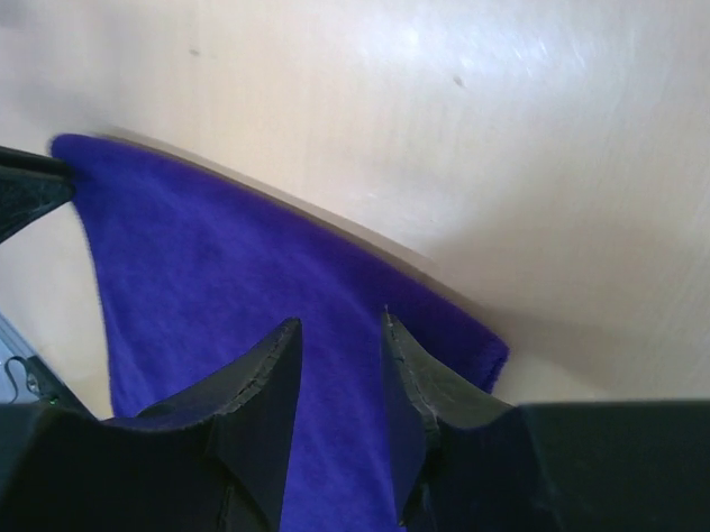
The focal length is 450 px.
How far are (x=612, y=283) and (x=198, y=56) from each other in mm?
201

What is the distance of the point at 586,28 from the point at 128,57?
0.238 m

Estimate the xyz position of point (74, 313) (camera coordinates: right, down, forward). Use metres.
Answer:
(-0.278, 0.047, 0.437)

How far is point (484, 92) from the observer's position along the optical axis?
13.3cm

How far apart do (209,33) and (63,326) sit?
0.403 metres

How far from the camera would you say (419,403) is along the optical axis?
7.6 cm

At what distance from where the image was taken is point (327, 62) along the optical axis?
6.54 inches

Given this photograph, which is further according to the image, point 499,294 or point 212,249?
point 212,249

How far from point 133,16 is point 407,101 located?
0.580 ft

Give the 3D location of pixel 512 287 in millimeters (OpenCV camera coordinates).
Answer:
(52, 7, 146)

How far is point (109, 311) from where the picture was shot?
0.341 meters

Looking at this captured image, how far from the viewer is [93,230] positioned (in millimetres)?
308

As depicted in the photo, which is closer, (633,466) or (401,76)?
(633,466)

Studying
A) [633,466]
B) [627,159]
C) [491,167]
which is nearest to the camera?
[633,466]

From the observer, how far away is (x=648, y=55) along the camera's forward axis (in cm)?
10.7

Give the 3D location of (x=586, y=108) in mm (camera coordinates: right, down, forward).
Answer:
(62, -42, 118)

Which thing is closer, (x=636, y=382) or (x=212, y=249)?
(x=636, y=382)

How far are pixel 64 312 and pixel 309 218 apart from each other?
1.276ft

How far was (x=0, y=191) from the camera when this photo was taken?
0.237 m

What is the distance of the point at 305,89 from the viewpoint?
0.579 ft

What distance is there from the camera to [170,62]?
225mm

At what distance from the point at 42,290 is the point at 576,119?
21.48 inches

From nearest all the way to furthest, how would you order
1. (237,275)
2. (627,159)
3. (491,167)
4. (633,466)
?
(633,466) < (627,159) < (491,167) < (237,275)
